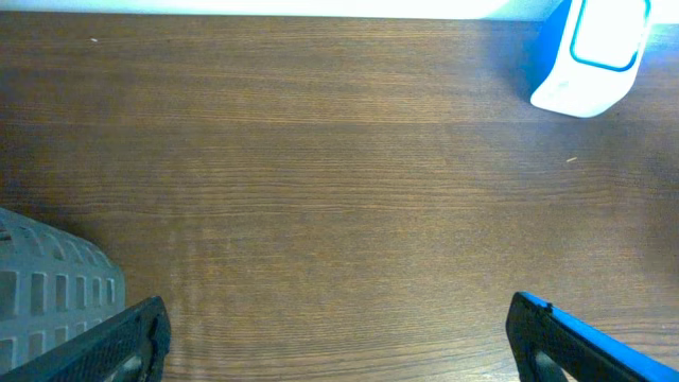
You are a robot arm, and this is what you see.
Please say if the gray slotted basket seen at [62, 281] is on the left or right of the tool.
Hmm, left.
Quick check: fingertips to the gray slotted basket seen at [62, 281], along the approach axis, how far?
Approximately 110 mm.
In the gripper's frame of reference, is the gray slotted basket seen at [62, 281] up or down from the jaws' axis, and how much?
Go 84 mm down.
